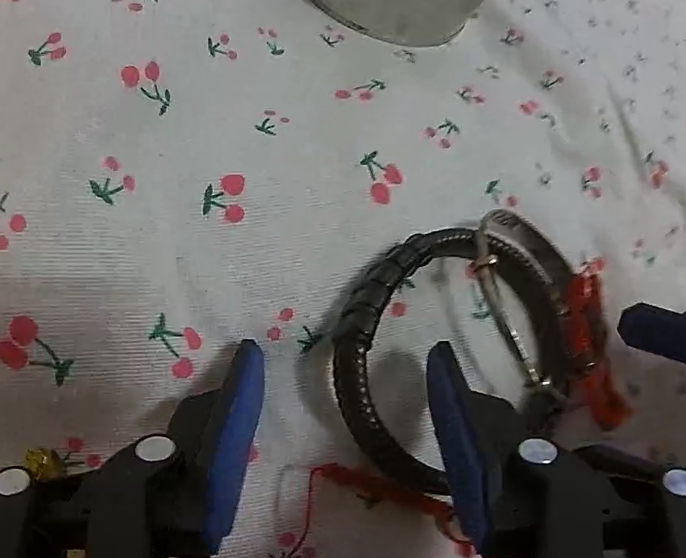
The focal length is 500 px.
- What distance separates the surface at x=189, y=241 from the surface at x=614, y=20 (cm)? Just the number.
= 31.0
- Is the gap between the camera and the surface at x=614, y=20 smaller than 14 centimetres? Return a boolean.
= False
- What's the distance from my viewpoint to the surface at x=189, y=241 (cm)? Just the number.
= 11.7
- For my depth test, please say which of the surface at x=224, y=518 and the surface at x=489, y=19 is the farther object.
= surface at x=489, y=19
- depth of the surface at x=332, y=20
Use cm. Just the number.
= 18.9
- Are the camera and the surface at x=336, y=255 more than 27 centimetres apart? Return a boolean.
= False
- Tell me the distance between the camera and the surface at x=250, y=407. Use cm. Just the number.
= 10.0
